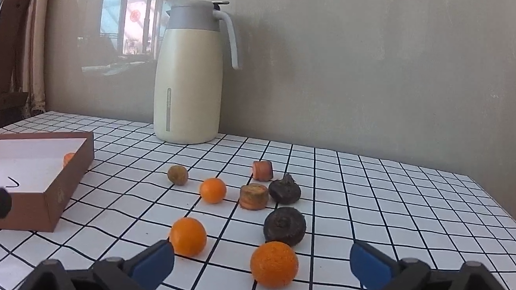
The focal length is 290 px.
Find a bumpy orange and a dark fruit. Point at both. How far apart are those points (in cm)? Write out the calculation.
Bumpy orange: at (213, 190), depth ≈ 34.1 cm
Dark fruit: at (284, 226), depth ≈ 28.0 cm
Gap in the image plane ≈ 8.6 cm
Depth gap = 34.1 - 28.0 = 6.1 cm
Distance = √(gap in the image plane² + depth gap²) = √(8.6² + 6.1²) = 10.5 cm
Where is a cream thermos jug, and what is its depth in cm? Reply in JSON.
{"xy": [189, 74], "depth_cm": 48.6}
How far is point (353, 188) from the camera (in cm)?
43.9
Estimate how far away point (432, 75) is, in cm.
53.2
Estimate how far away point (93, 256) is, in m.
0.229
